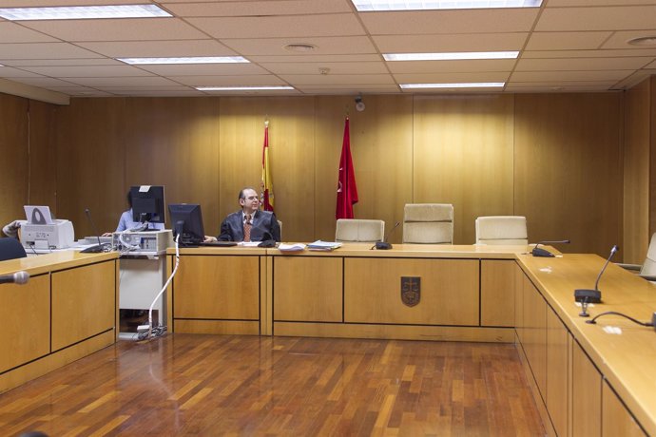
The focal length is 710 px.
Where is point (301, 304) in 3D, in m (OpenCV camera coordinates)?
(-0.23, 0.75, 6.22)

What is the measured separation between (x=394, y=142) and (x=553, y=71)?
2480mm

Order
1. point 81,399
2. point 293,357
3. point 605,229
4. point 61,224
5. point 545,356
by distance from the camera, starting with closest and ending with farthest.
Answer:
point 545,356
point 81,399
point 293,357
point 61,224
point 605,229

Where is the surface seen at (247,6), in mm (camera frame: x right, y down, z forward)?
(-544, -1438, 4801)

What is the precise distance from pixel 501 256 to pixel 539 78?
2733mm

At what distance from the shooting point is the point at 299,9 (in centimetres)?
484

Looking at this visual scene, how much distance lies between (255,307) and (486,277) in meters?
2.02

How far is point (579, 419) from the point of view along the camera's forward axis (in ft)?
8.63

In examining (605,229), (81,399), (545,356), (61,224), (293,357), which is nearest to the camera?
(545,356)

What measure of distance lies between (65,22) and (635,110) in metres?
6.28

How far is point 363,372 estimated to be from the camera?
197 inches

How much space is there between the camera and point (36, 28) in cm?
556

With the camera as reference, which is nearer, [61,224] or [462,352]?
[462,352]

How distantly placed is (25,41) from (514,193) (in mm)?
5918

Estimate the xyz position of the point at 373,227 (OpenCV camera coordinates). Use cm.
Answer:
(46, 9, 722)

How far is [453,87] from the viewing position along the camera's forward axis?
28.1ft

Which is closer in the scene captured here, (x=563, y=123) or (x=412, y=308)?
(x=412, y=308)

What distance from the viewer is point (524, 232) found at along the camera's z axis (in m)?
7.06

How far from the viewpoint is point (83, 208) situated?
995cm

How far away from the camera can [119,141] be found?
984 centimetres

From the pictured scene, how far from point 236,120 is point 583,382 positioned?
300 inches

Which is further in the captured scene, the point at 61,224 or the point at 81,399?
the point at 61,224

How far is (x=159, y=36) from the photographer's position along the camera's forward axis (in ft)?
19.0
